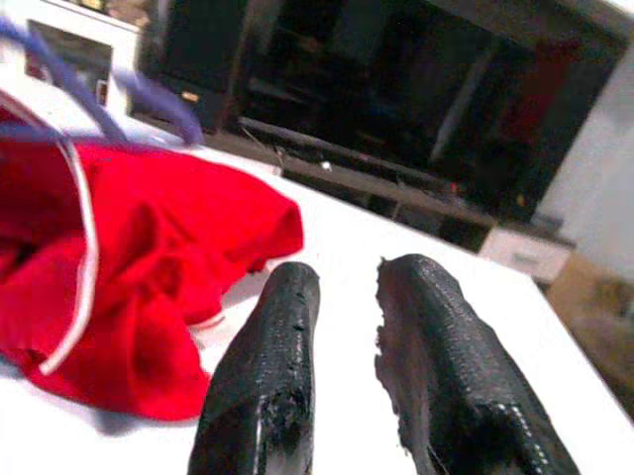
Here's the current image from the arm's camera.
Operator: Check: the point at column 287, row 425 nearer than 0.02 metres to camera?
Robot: no
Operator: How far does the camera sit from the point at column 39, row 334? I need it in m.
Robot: 0.197
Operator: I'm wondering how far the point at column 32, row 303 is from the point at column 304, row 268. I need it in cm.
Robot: 17.4
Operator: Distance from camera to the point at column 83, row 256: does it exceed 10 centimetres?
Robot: yes
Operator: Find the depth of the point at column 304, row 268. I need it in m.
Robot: 0.095
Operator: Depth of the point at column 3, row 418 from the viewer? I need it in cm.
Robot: 17.9
